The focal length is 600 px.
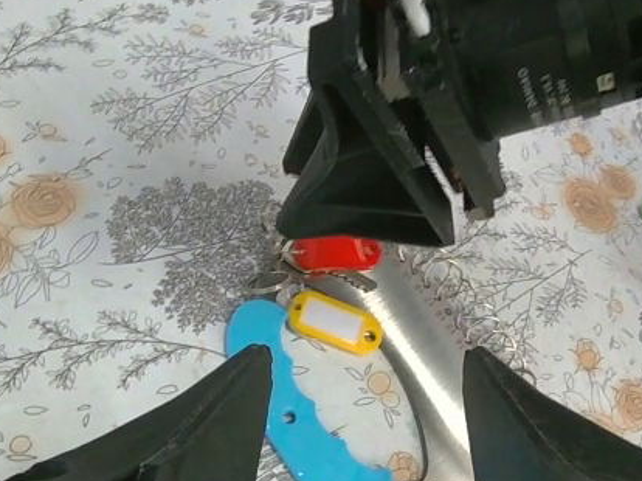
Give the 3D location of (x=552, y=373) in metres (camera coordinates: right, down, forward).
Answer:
(0.128, 0.073, 0.319)

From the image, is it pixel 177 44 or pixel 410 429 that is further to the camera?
pixel 177 44

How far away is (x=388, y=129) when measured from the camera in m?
0.178

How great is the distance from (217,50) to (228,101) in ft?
0.134

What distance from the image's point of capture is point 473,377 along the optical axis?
136 millimetres

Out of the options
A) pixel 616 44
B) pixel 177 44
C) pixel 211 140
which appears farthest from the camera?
pixel 177 44

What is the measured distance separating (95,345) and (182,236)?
0.223ft

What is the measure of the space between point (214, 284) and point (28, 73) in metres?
0.153

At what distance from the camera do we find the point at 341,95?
0.175 metres

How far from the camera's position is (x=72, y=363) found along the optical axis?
10.28 inches

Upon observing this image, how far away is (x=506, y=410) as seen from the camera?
3.97 inches

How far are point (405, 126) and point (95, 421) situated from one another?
17.4 centimetres

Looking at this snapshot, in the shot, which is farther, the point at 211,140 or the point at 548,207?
the point at 548,207

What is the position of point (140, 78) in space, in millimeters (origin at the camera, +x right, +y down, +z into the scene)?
(-100, -90, 353)

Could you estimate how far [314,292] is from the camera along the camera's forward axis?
304mm

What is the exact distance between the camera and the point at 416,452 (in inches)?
10.91

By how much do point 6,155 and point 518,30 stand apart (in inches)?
9.72

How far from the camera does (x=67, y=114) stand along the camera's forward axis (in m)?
0.328

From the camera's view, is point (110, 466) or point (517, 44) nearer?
point (110, 466)

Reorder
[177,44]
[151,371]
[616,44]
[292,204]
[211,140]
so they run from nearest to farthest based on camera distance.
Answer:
[616,44]
[292,204]
[151,371]
[211,140]
[177,44]

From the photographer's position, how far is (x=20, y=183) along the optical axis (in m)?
0.300

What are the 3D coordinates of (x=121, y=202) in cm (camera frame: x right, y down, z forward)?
(-9.7, -1.8, 30.9)

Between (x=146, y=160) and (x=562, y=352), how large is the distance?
9.84 inches
